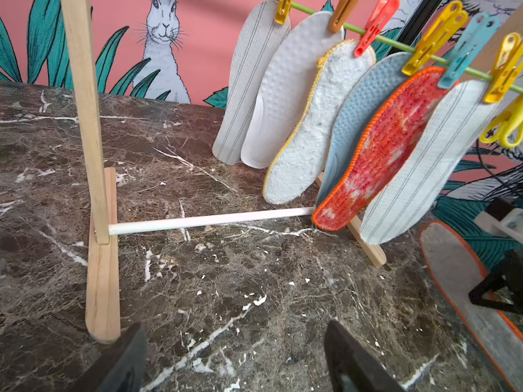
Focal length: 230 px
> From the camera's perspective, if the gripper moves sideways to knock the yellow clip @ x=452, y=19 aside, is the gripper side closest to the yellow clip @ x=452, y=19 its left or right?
right
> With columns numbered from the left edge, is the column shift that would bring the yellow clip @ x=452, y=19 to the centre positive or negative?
negative
